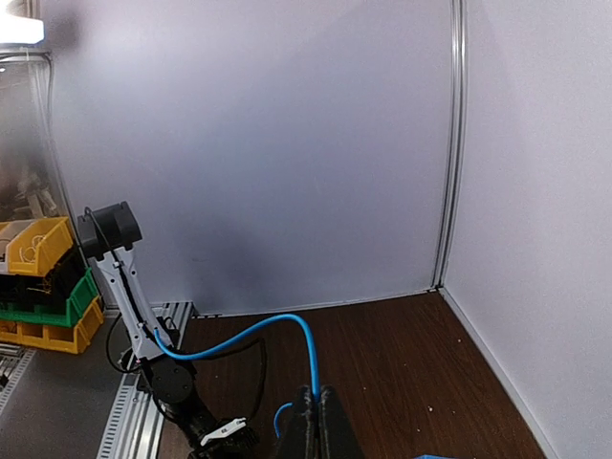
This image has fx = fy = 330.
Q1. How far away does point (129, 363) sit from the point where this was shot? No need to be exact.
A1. roughly 65 cm

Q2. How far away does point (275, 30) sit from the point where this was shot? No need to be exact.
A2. roughly 60 cm

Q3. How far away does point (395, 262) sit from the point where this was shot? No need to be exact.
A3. roughly 89 cm

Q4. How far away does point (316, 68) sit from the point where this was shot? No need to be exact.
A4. roughly 65 cm

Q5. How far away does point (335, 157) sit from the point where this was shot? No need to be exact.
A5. roughly 74 cm

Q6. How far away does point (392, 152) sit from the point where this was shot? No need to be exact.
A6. roughly 75 cm

